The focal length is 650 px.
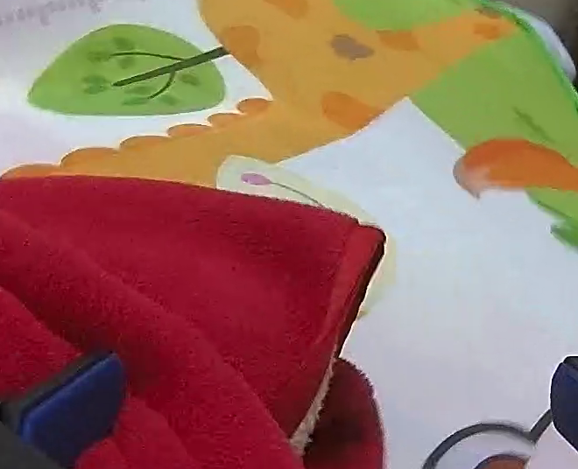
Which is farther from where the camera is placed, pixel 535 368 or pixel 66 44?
pixel 66 44

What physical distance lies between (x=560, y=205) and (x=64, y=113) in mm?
383

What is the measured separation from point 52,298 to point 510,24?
0.618 metres

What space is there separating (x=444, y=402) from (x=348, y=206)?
157 mm

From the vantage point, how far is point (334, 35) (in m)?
0.582

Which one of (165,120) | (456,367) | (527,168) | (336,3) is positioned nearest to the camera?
(456,367)

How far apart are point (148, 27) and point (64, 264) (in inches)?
17.54

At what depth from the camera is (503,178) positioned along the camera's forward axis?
0.501 meters

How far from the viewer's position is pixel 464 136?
0.530m

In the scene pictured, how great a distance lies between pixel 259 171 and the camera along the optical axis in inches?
15.86

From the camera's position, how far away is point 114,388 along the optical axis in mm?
125

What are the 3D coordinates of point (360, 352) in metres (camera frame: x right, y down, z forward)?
(0.030, 0.050, 0.274)

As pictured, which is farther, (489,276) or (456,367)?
(489,276)

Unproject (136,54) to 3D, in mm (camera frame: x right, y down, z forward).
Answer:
(-127, -147, 513)

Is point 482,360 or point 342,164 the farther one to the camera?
point 342,164

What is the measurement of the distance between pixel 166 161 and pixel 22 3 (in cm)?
22.8

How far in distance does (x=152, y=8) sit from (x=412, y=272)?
359 millimetres

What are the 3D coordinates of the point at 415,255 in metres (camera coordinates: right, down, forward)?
(0.069, 0.011, 0.350)

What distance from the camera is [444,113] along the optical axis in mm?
545

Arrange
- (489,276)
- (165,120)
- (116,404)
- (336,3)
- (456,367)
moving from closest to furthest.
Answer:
(116,404)
(456,367)
(489,276)
(165,120)
(336,3)

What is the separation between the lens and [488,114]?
555 millimetres

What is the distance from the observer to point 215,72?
1.711ft

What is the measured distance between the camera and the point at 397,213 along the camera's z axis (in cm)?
39.5
